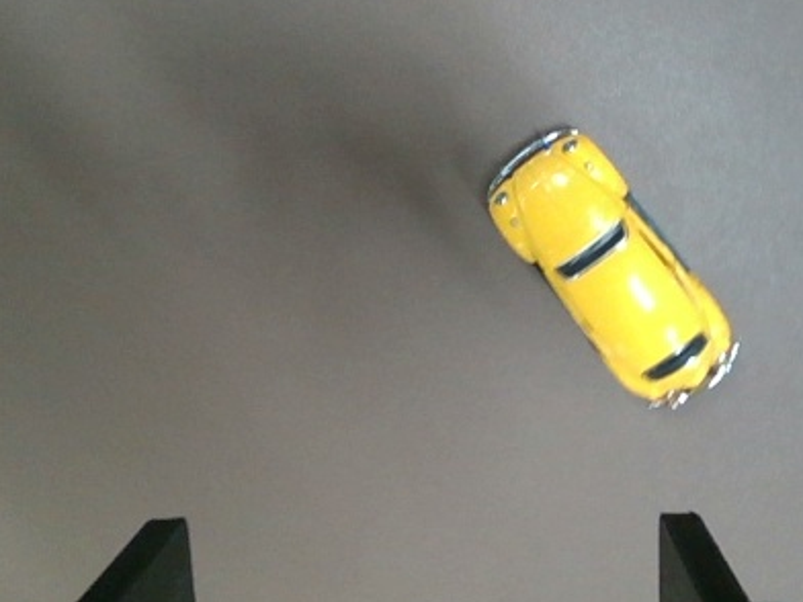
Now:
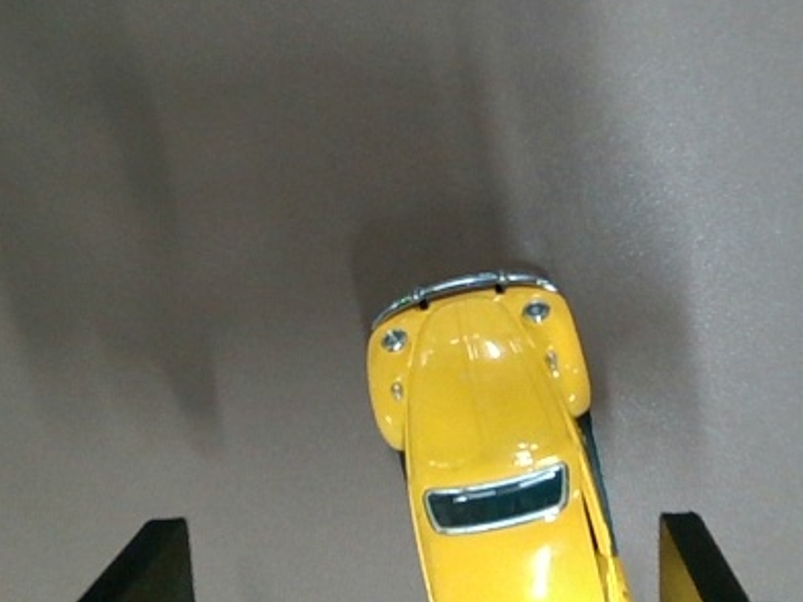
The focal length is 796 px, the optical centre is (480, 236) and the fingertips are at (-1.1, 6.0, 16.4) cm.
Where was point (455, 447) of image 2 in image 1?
[560, 237]
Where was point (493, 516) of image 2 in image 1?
[592, 260]
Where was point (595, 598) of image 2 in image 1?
[673, 286]
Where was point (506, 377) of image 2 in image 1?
[572, 190]
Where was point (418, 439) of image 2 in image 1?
[538, 242]
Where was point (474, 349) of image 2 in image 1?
[547, 184]
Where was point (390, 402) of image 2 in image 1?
[514, 232]
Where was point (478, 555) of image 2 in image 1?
[593, 285]
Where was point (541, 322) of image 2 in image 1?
[575, 150]
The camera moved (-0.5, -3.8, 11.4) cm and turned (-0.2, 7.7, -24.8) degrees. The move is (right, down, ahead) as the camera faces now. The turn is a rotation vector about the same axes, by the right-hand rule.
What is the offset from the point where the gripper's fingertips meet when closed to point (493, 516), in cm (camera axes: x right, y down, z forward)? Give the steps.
In image 1: (592, 260)
Lens distortion: small
Without the rotation = (592, 260) rotated by (0.2, -7.7, 24.8) degrees = (468, 279)
Parallax in y = 279 - 516 = -237 px
Pixels from centre = 279 - 236 = 43 px
Depth = (focal length · move down - pixels from centre · move ahead) / parallax = (796 · (-3.8) - 43 · 11.4) / (-237) = (-3024.8 - 490.2) / (-237) = -3515 / (-237) = 14.8 cm
Right of the camera = (x - centre x) · depth / focal length = (493 - 480) · 14.8 / 796 = 0.2 cm
Down from the camera = (y - centre y) · depth / focal length = (516 - 236) · 14.8 / 796 = 5.2 cm
From the fingertips = (right, down, depth) - fingertips = (0.2, 5.2, 14.8) - (-1.1, 6.0, 16.4) = (1.3, -0.8, -1.6) cm
Between the fingers? yes
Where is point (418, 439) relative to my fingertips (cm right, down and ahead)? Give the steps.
In image 1: (538, 242)
Lens distortion: small
Without the rotation = (538, 242) rotated by (0.2, -7.7, 24.8) degrees = (427, 240)
Parallax in y = 240 - 439 = -199 px
Pixels from centre = 240 - 236 = 4 px
Depth = (focal length · move down - pixels from centre · move ahead) / parallax = (796 · (-3.8) - 4 · 11.4) / (-199) = (-3024.8 - 45.6) / (-199) = -3070.4 / (-199) = 15.4 cm
Right of the camera = (x - centre x) · depth / focal length = (418 - 480) · 15.4 / 796 = -1.2 cm
Down from the camera = (y - centre y) · depth / focal length = (439 - 236) · 15.4 / 796 = 3.9 cm
From the fingertips = (right, down, depth) - fingertips = (-1.2, 3.9, 15.4) - (-1.1, 6.0, 16.4) = (-0.1, -2.1, -1.0) cm
Between the fingers? no
